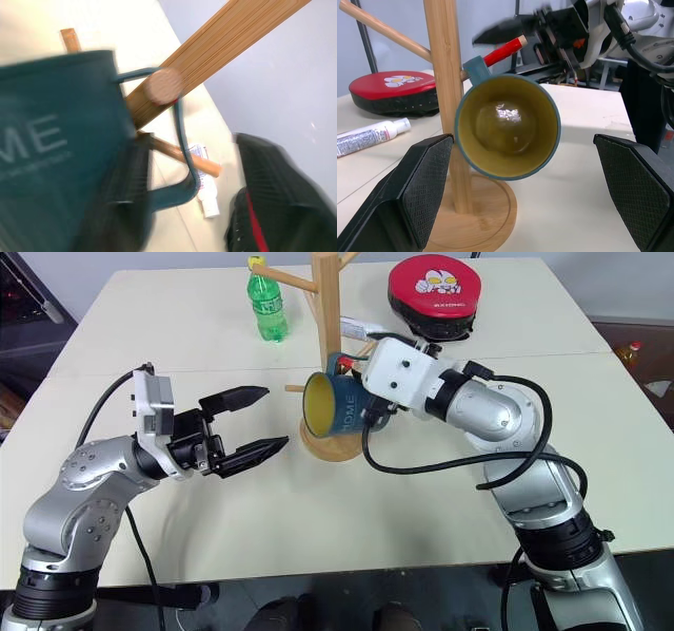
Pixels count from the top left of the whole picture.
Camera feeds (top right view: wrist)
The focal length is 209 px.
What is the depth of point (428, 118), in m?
0.485
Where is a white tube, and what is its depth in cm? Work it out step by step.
Position in the image: (368, 137)
Edge pixels: (368, 125), (375, 144)
Size in the image = √((375 - 368)² + (144 - 125)²) = 20 px
Real size ≈ 3.9 cm
Depth = focal length × real size / size in the image = 209 × 3.9 / 20 = 40.8 cm
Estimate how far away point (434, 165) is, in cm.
7.8
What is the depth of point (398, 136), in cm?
41.6
